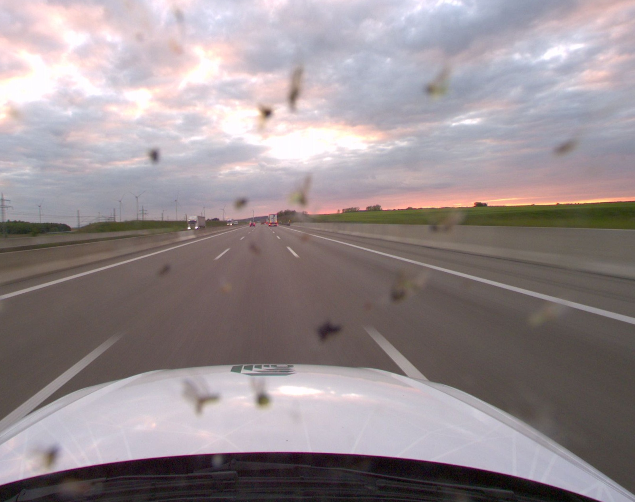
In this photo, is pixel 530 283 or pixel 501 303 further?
pixel 530 283

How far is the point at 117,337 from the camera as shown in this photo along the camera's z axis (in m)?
4.99

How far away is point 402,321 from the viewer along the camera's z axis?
613cm

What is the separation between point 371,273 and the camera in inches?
450

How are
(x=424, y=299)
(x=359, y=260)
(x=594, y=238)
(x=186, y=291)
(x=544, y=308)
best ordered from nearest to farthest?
(x=544, y=308), (x=424, y=299), (x=186, y=291), (x=594, y=238), (x=359, y=260)

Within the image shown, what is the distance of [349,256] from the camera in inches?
652

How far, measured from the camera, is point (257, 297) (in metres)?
7.88

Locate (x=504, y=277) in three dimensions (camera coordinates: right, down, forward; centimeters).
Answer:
(457, 61, 1067)

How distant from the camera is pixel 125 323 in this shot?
572 centimetres

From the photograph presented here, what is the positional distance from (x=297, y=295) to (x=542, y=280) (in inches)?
236

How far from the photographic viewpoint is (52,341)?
475 cm

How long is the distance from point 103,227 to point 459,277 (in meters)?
74.2

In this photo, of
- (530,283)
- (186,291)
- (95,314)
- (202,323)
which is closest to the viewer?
(202,323)

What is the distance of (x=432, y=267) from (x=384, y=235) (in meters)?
16.9

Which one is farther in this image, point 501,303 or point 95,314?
point 501,303

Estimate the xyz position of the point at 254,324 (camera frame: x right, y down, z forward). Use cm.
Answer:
(-100, 109, 589)

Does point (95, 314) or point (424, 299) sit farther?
point (424, 299)

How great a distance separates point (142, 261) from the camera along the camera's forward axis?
50.4 feet

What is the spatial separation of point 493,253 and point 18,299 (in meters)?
15.7

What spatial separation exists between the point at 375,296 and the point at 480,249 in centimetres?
1041

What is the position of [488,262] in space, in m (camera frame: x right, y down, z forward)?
(5.62, 0.32, 14.23)

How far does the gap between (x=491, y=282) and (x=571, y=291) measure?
5.02 feet

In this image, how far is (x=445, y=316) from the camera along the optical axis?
21.4 feet
